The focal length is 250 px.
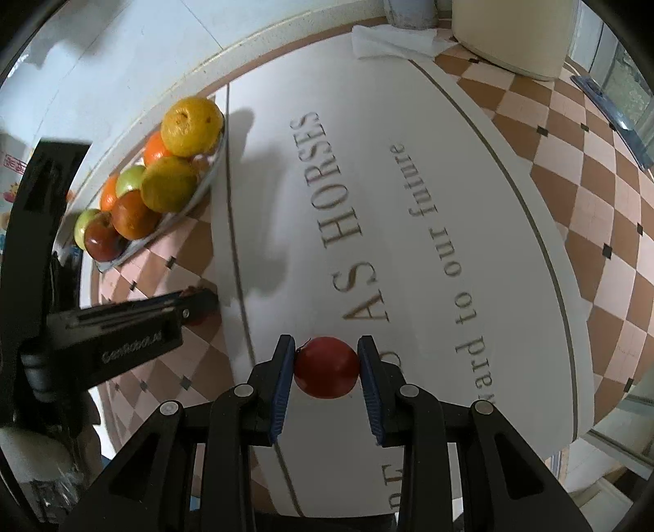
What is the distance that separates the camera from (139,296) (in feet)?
0.769

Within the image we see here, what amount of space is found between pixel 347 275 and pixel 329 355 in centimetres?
7.2

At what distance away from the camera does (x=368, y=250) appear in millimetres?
165

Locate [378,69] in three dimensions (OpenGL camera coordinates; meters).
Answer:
(0.057, 0.223, -0.197)

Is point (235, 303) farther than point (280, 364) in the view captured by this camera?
Yes

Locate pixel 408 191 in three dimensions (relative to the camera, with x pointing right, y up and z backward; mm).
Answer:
(58, 61, -164)

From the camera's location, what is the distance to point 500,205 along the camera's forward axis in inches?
5.57

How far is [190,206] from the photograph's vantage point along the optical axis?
0.201 meters

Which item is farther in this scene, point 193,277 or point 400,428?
point 193,277

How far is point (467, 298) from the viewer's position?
0.140 metres

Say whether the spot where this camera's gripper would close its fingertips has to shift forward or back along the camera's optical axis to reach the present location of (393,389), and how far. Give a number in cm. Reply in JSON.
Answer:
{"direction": "back", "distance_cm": 5.4}

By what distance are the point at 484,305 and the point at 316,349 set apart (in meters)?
0.108

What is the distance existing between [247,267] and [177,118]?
0.498 ft

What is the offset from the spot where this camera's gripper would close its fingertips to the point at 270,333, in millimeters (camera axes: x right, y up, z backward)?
(-40, -3, -46)

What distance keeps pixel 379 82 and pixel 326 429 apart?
30.6 centimetres

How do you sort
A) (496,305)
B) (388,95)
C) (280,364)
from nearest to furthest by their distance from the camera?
(280,364), (496,305), (388,95)

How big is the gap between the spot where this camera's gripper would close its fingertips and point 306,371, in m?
0.028

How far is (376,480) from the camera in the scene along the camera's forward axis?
0.428 feet

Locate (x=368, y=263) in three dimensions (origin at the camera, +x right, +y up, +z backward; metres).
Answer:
(0.028, 0.010, -0.163)

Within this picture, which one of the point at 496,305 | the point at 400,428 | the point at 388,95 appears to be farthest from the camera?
the point at 388,95

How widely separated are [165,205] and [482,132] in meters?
0.280

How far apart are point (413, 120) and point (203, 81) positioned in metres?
0.342

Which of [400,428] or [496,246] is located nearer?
[400,428]

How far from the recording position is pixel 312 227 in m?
0.181

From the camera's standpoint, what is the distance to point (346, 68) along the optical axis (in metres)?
0.210

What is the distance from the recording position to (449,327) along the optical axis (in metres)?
0.140

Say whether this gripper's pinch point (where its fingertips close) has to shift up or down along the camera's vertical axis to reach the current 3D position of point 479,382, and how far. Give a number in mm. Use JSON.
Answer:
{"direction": "down", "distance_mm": 29}
